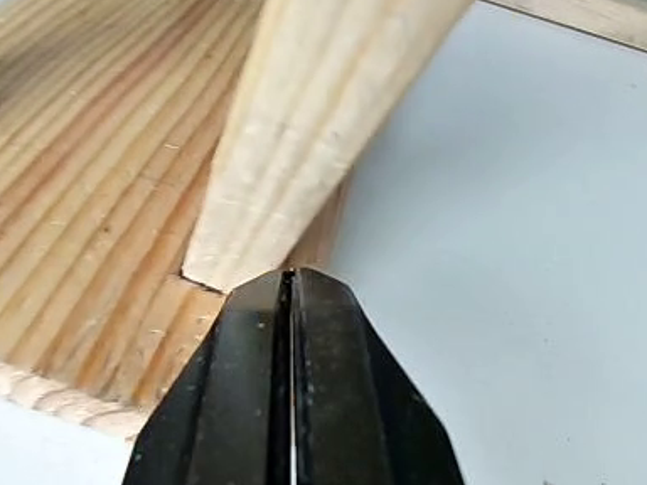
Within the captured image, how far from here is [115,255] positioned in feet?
0.377

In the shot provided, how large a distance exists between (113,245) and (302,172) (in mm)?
59

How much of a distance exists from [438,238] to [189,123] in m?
0.087

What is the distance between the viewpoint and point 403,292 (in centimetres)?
15.6

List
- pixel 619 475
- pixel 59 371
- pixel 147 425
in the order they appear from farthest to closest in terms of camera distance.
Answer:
pixel 619 475
pixel 59 371
pixel 147 425

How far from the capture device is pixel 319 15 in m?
0.066

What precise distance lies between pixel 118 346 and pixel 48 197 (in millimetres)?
45

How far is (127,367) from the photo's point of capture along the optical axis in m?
0.100

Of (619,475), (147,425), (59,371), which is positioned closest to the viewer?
(147,425)

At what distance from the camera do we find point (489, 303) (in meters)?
0.160

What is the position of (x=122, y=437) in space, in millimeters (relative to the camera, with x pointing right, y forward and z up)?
(-47, 114, -45)

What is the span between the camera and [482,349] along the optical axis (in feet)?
0.491

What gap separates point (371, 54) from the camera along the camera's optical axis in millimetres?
68

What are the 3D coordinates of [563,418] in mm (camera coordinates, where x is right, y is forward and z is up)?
(64, 143, -47)

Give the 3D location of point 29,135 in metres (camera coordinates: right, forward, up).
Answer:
(-0.079, 0.132, 0.029)

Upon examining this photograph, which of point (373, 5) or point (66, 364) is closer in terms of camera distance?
point (373, 5)

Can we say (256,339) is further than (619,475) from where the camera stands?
No

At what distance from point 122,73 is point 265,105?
10.4cm

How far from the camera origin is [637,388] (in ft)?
0.511

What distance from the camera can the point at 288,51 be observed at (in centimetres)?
7.0

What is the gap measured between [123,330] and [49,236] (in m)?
0.032

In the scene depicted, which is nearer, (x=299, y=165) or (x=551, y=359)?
(x=299, y=165)
